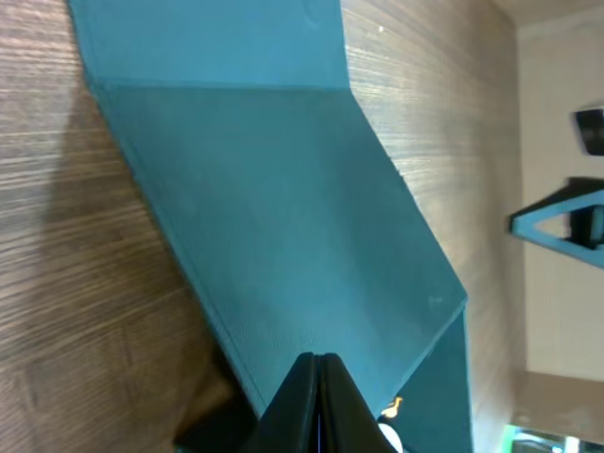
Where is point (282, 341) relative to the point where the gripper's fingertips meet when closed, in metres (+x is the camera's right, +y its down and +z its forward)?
(-0.011, 0.013, 0.072)

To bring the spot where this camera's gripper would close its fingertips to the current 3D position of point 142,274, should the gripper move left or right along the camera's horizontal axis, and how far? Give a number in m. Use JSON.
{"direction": "left", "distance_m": 0.074}

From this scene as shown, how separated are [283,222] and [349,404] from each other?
138 millimetres

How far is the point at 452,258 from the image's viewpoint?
505mm

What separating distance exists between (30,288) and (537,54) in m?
0.959

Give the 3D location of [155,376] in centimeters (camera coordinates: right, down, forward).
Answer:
(-6.6, 6.8, 18.8)

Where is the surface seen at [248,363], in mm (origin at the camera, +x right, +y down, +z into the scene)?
(-20, 51, 154)

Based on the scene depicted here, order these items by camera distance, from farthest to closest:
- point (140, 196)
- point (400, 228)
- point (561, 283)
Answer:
point (561, 283)
point (400, 228)
point (140, 196)

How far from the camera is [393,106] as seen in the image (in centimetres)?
37.8

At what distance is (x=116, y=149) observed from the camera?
17.5 centimetres

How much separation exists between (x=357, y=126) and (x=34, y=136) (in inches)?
8.02

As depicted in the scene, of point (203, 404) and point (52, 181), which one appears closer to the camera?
point (52, 181)

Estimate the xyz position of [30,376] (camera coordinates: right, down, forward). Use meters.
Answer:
(-0.098, 0.054, 0.150)

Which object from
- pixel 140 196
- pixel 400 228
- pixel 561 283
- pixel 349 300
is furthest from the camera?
pixel 561 283

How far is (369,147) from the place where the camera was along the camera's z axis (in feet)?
0.955

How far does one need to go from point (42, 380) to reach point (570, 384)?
1.053 m

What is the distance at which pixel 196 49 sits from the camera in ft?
0.678

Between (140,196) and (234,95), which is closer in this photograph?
(140,196)

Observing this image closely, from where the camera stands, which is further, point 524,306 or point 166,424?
point 524,306

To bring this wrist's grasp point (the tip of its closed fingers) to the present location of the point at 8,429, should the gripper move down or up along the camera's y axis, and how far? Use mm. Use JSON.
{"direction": "down", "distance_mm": 37}

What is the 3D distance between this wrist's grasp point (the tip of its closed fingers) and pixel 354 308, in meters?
0.112

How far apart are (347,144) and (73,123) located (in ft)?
0.544

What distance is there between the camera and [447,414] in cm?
32.1

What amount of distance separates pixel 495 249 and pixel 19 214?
0.684 meters

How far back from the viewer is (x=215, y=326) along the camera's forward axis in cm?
15.3

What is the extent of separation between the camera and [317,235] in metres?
0.212

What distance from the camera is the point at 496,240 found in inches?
27.05
